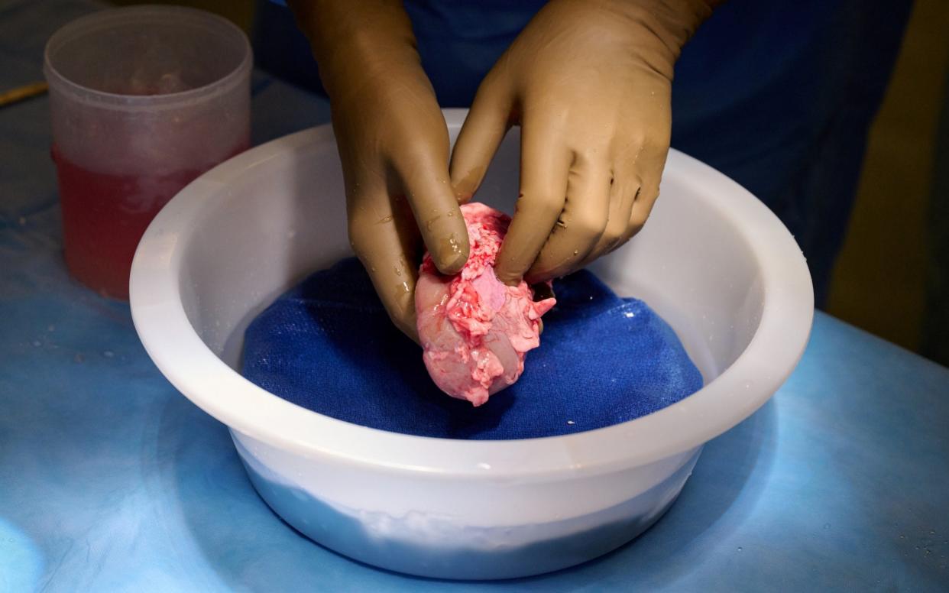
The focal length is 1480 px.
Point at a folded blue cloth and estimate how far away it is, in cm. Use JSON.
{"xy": [403, 396], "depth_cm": 84.4}
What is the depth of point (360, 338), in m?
0.89
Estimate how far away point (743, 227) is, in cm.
86.7
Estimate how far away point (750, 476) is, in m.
0.85
